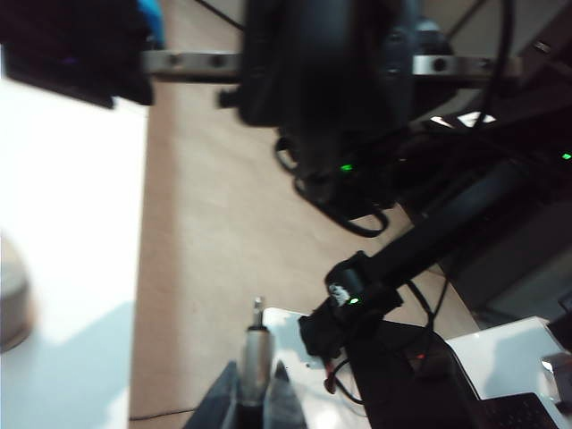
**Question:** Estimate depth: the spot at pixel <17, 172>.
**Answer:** 46.4 cm

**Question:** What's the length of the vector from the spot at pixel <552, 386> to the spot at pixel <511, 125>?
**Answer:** 60.6 cm

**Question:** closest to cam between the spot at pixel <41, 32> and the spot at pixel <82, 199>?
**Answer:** the spot at pixel <82, 199>

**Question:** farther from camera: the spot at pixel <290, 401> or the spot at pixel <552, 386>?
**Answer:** the spot at pixel <552, 386>

